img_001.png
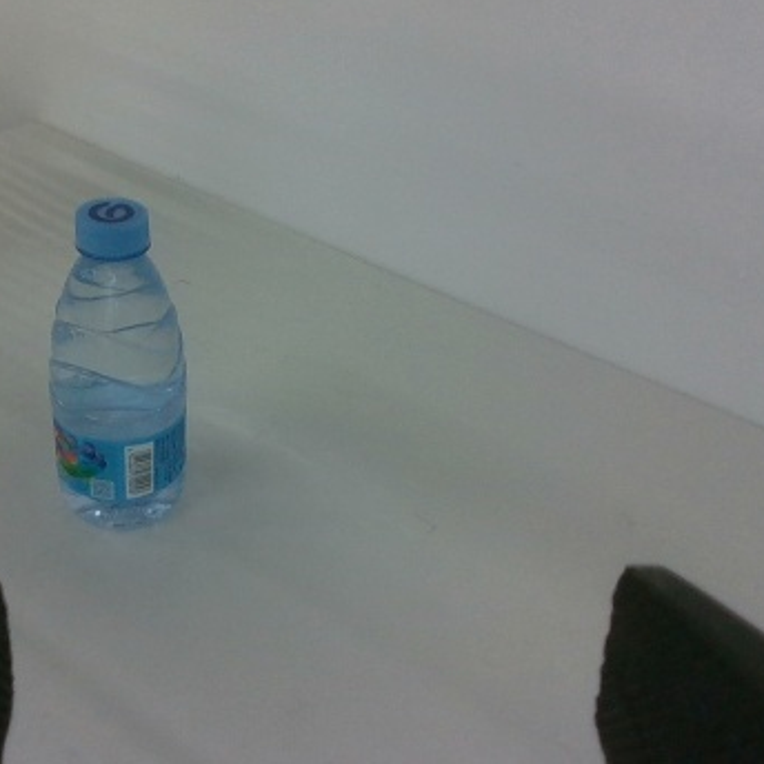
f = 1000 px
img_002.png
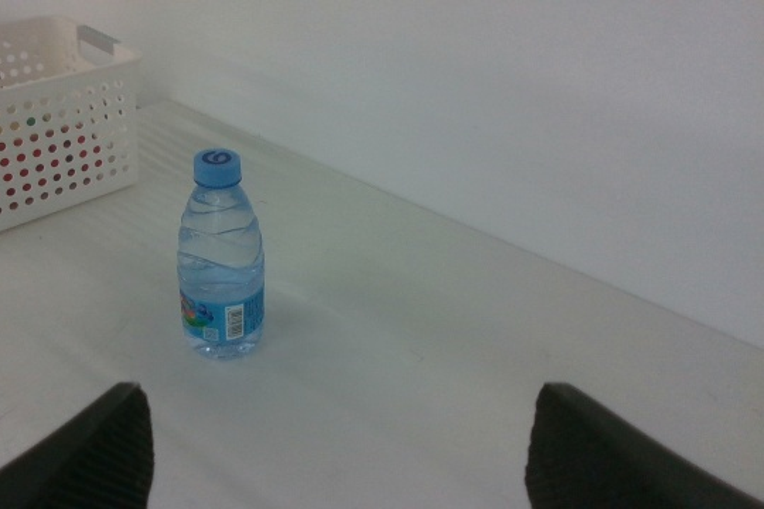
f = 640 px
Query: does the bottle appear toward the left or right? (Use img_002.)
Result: left
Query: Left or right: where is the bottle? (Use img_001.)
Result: left
